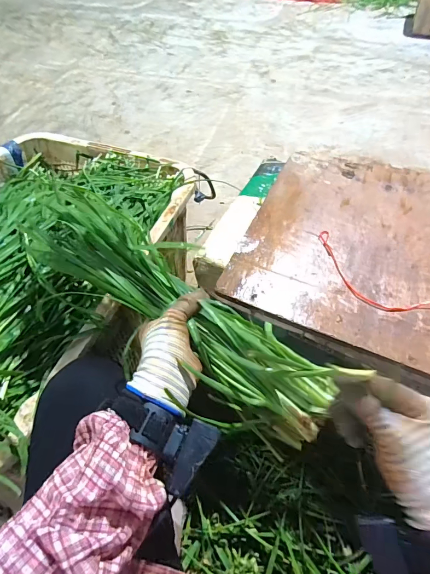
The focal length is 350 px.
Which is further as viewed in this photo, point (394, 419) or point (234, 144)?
point (234, 144)

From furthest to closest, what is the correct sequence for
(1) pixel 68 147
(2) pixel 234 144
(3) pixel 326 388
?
(2) pixel 234 144, (1) pixel 68 147, (3) pixel 326 388

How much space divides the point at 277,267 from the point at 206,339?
8.60 inches

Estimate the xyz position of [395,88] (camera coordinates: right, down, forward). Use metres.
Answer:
(0.952, -1.044, 1.829)

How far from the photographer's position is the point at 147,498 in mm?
292

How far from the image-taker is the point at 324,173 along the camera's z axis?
704 mm

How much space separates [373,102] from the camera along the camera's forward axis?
1.736m

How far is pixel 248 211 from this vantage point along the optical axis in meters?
0.635

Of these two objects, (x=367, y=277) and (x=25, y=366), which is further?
(x=367, y=277)

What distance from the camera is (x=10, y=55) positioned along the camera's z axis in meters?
2.085

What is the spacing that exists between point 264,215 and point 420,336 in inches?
12.36

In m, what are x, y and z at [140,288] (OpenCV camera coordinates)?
(-0.091, 0.002, 0.424)

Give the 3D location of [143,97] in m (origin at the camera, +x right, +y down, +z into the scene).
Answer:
(-0.363, -0.953, 1.751)

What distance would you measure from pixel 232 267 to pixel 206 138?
45.64 inches

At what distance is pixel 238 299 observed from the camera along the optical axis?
1.695 ft

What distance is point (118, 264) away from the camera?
425mm

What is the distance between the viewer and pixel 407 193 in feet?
2.203

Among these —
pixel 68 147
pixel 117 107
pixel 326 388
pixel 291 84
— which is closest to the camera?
pixel 326 388

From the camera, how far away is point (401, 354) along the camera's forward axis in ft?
1.538

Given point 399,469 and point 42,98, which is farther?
point 42,98

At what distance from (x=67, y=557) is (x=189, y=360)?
183 millimetres

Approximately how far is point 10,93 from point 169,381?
6.749ft

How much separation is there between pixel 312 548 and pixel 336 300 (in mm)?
420
